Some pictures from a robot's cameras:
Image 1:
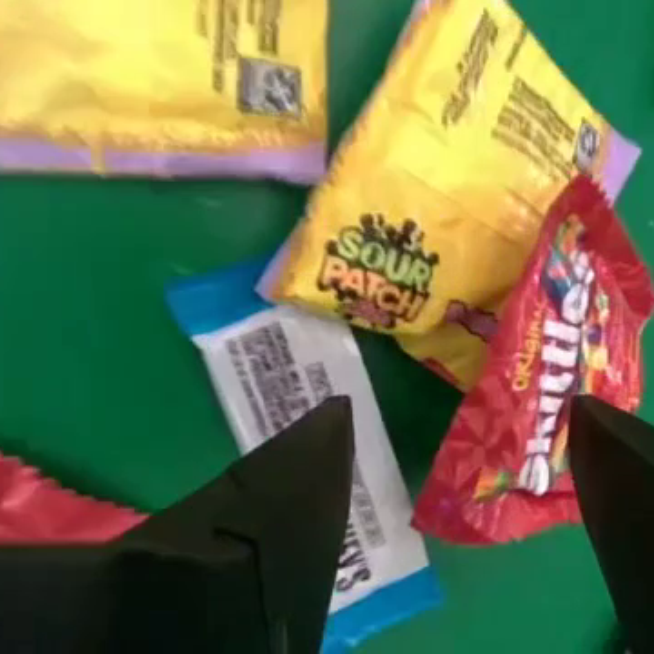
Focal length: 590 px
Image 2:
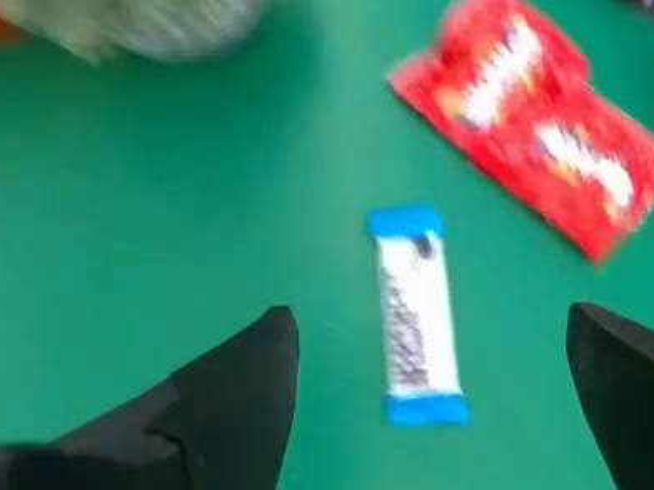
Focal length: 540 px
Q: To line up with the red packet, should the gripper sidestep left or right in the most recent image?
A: right
